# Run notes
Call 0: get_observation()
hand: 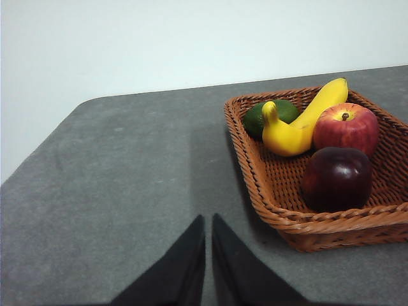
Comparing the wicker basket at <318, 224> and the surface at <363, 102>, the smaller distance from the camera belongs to the wicker basket at <318, 224>.
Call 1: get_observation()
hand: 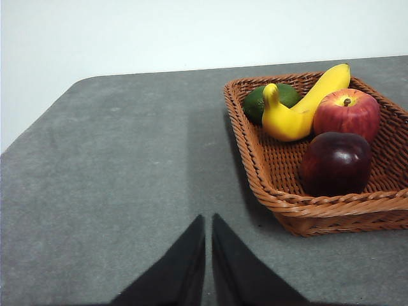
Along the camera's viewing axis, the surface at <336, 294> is 0.215 metres out.
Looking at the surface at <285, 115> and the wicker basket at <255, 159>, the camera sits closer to the wicker basket at <255, 159>.
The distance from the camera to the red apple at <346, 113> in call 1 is 0.308 metres.
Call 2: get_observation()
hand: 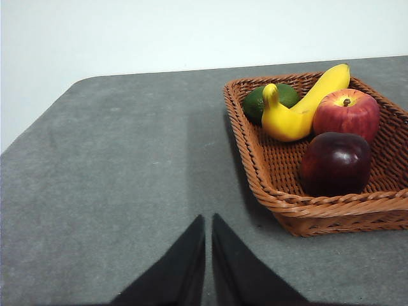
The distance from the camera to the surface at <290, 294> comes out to 0.070 metres.
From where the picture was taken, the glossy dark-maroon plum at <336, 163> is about 0.253 metres away.
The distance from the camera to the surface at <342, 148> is 0.255 metres.
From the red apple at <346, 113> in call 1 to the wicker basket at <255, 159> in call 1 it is 0.126 metres.
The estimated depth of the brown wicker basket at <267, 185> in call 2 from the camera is 0.227 metres.
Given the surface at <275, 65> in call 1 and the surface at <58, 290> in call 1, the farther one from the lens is the surface at <275, 65> in call 1.
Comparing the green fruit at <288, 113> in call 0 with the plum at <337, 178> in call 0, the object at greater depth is the green fruit.
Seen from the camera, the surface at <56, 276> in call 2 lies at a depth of 0.239 metres.
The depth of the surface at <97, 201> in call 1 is 0.315 metres.
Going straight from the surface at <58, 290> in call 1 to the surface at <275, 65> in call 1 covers 0.638 metres.
